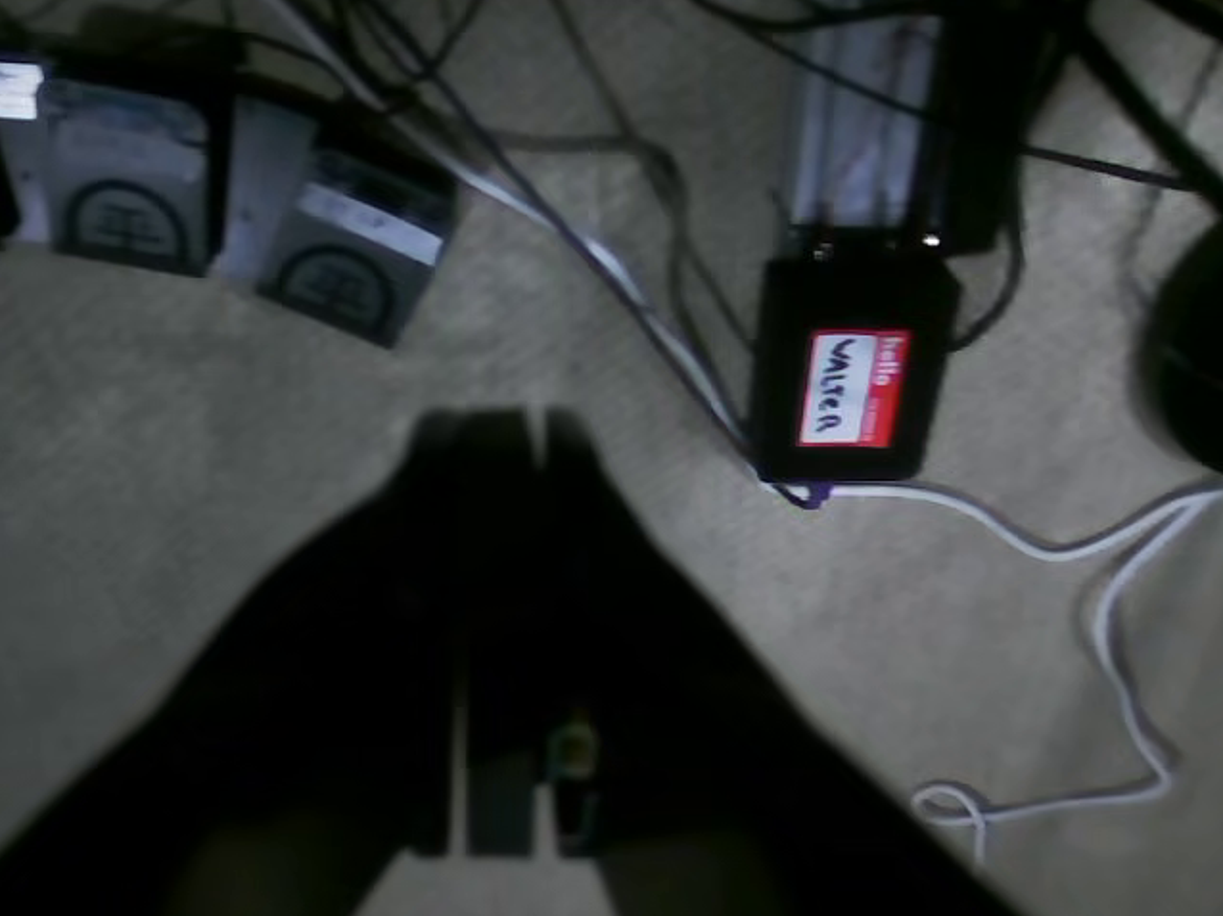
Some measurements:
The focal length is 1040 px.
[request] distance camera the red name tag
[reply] About 0.574 m.
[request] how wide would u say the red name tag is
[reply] About 0.054 m.
